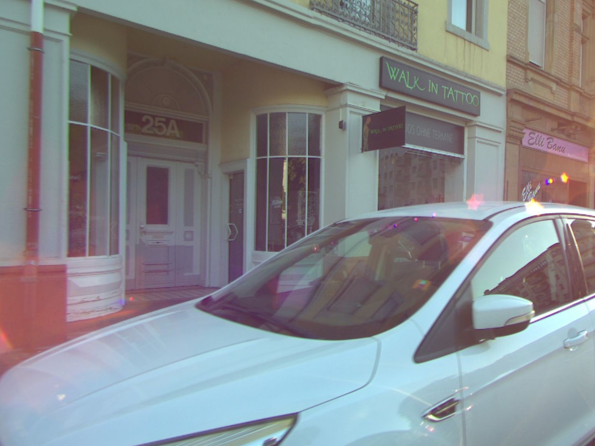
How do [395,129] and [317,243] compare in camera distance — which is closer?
[317,243]

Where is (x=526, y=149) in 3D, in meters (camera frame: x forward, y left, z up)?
(10.80, -5.53, 1.71)

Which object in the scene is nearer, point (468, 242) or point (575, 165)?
point (468, 242)

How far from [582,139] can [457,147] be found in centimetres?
541

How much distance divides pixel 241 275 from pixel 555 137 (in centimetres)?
1161

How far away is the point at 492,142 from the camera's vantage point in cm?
1015

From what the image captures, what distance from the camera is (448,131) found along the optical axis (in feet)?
32.4

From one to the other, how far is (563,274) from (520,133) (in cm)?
852

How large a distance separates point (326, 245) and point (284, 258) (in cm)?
34

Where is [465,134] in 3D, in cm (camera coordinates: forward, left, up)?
(986, -367, 186)

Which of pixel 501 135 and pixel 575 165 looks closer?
pixel 501 135

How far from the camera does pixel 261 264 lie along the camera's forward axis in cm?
296

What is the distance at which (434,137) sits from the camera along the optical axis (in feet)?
30.6

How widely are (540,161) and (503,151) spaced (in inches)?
63.1

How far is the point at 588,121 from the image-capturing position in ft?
40.8

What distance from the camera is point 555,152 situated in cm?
1160

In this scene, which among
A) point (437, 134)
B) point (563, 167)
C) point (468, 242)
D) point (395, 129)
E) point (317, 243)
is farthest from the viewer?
point (563, 167)

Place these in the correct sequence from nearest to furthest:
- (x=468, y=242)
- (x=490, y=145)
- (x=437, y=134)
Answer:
(x=468, y=242)
(x=437, y=134)
(x=490, y=145)

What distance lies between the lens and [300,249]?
284cm

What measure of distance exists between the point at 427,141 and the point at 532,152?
11.7 ft

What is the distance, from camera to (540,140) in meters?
11.2

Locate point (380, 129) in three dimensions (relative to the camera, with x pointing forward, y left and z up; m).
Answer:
(7.55, -1.36, 1.47)

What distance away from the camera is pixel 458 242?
1.97 meters
